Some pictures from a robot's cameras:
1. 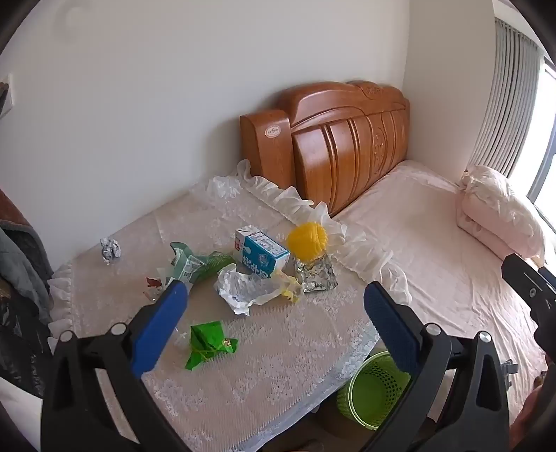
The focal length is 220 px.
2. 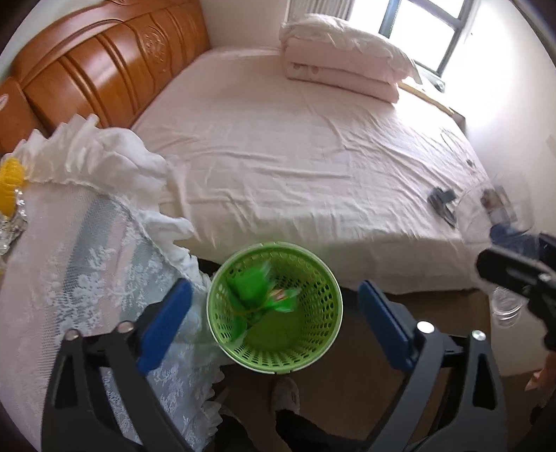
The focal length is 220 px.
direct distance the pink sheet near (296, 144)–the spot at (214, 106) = 37cm
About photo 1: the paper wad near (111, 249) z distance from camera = 41cm
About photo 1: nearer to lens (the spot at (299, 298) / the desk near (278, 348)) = the desk near (278, 348)
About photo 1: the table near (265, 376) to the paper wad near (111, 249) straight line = 44cm
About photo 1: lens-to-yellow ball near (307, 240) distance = 41cm
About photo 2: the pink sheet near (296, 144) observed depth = 65cm
